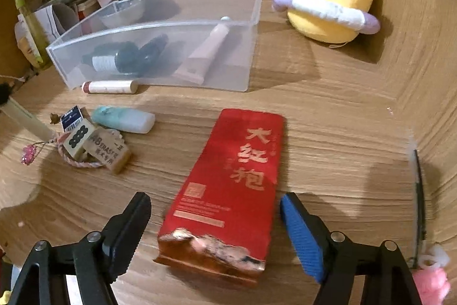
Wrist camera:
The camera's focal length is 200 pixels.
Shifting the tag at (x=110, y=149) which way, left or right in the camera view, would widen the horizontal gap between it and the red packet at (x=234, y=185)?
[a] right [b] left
b
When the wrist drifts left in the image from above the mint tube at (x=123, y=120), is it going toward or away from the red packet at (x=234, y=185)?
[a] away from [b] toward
a
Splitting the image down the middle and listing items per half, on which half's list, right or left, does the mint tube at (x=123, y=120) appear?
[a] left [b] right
a
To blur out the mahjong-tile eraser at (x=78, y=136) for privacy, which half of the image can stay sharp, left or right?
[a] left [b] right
b
